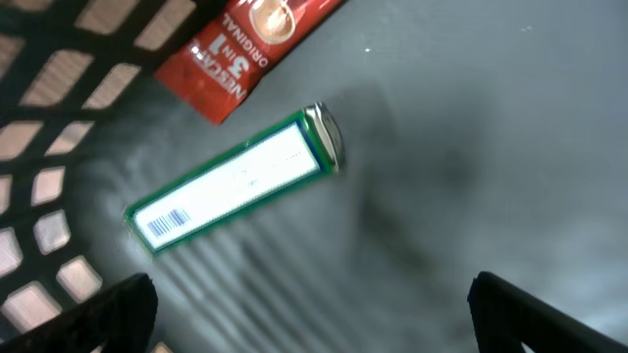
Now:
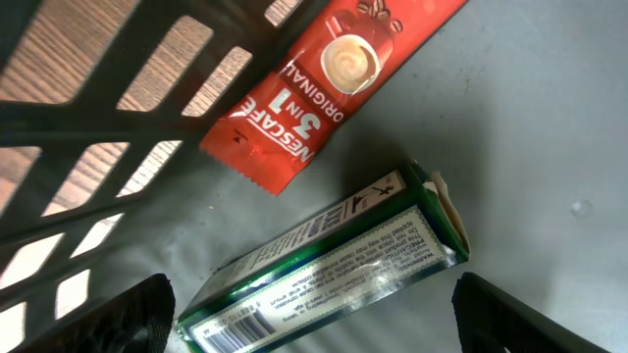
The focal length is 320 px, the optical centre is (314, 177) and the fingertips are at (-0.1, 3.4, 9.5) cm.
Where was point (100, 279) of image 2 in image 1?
[73, 181]
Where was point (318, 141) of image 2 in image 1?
[248, 82]
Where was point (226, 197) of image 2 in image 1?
[178, 125]
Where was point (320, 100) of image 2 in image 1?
[248, 46]
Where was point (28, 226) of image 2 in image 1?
[11, 106]
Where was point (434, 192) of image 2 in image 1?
[312, 116]
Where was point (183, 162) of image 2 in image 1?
[141, 89]
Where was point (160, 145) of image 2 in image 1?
[120, 67]
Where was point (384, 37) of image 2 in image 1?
[298, 1]
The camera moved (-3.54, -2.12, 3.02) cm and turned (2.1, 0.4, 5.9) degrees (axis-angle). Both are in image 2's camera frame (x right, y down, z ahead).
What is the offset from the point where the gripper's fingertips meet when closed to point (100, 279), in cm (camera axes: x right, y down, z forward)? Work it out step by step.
Match in image 1: (73, 181)
Lens distortion: small
With the camera's turn undone = (73, 181) rotated by (-2.1, -0.4, -5.9) degrees = (71, 218)
Parallax in y = 218 - 279 = -61 px
Pixels from centre = 218 - 177 = 41 px
Depth = (focal length · move down - pixels from centre · move ahead) / parallax = (320 · (-2.12) - 41 · 3.02) / (-61) = (-678.4 - 123.82) / (-61) = -802.22 / (-61) = 13.2 cm
Right of the camera ≈ -9.0 cm
Down from the camera ≈ 4.3 cm
Offset = (right, down, depth) - fingertips = (-9.0, 4.3, 13.2) - (-0.1, 3.4, 9.5) = (-8.9, 0.9, 3.7) cm
If I closed now, would that point be between the fingertips? no
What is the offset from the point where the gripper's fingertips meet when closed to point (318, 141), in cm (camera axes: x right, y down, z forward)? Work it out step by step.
Match in image 1: (248, 82)
Lens distortion: small
With the camera's turn undone = (248, 82) rotated by (-2.1, -0.4, -5.9) degrees = (238, 102)
Parallax in x = 238 - 318 = -80 px
Pixels from centre = 238 - 314 = -76 px
Depth = (focal length · move right - pixels from centre · move ahead) / parallax = (320 · (-3.54) - (-76) · 3.02) / (-80) = (-1132.8 - (-229.52)) / (-80) = -903.28 / (-80) = 11.3 cm
Right of the camera = (x - centre x) · depth / focal length = (318 - 314) · 11.3 / 320 = 0.1 cm
Down from the camera = (y - centre y) · depth / focal length = (141 - 177) · 11.3 / 320 = -1.3 cm
Offset = (right, down, depth) - fingertips = (0.1, -1.3, 11.3) - (-0.1, 3.4, 9.5) = (0.2, -4.7, 1.8) cm
If I closed now, would that point be between the fingertips? no
